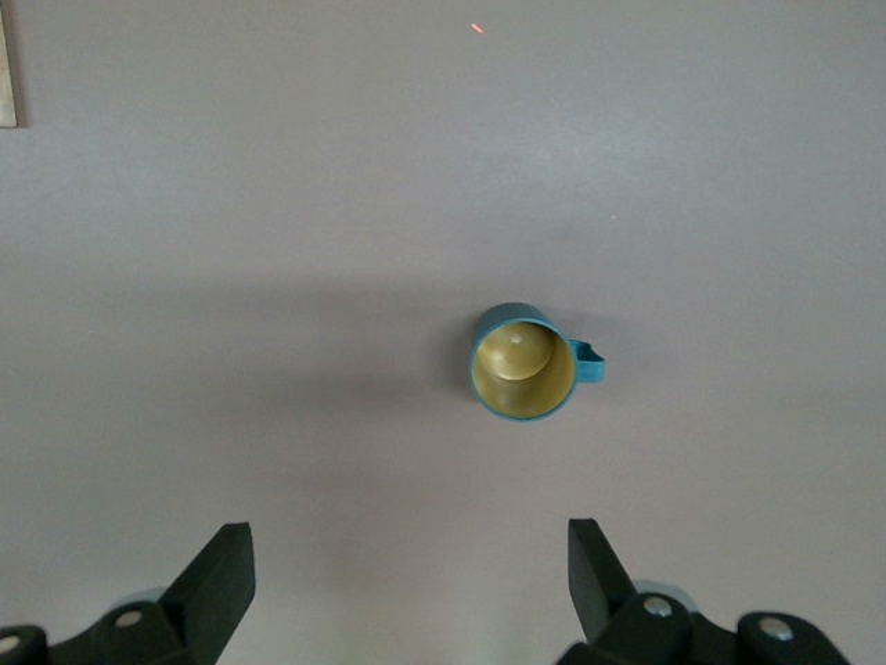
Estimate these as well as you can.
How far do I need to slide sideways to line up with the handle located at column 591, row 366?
right by 12.6 cm

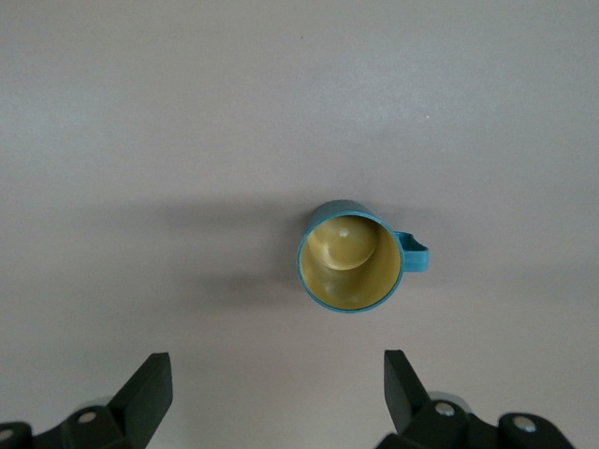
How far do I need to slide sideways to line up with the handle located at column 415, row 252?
right by 10.2 cm

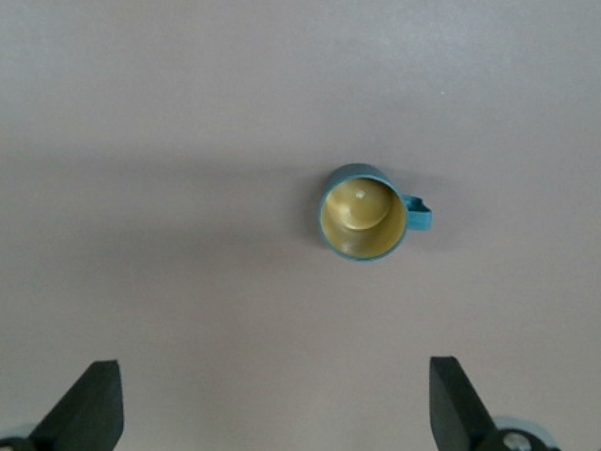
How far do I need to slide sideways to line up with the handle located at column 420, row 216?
right by 11.6 cm

